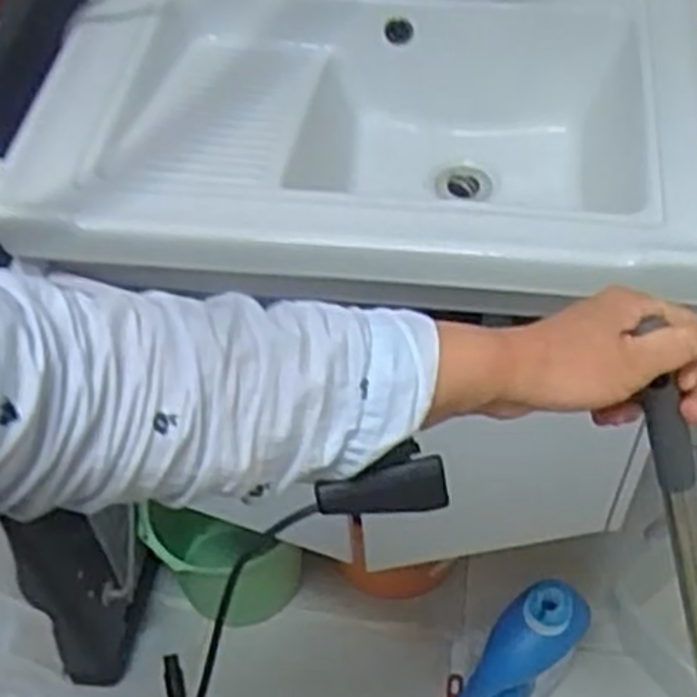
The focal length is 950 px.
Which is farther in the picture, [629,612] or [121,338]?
[629,612]

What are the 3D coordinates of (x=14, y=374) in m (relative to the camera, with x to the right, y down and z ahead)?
(-0.133, 0.010, 0.385)

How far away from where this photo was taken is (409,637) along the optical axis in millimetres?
1536

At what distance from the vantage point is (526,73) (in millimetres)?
1018

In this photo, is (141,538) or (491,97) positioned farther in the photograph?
(141,538)

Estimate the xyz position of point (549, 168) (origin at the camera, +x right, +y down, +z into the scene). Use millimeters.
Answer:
(221, -197, 1045)

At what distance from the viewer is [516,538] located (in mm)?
1044

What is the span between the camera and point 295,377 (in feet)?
1.499

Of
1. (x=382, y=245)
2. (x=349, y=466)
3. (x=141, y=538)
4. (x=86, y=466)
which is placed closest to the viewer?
(x=86, y=466)

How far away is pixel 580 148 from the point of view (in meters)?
1.030

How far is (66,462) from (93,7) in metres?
0.702

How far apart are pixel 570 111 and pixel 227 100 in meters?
0.387

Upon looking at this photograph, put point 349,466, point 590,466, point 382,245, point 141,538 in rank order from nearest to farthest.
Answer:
point 349,466 < point 382,245 < point 590,466 < point 141,538

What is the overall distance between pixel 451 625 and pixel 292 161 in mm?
828

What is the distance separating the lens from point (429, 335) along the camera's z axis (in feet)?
1.587

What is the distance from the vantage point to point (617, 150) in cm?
101.6

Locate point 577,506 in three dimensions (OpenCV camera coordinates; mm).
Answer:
(245, 169, 1004)

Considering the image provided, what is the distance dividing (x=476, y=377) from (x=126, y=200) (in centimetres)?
43.3

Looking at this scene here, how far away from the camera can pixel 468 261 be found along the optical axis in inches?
29.21

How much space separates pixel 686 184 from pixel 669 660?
2.725 ft

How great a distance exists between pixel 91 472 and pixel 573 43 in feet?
2.488

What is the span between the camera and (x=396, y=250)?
747mm
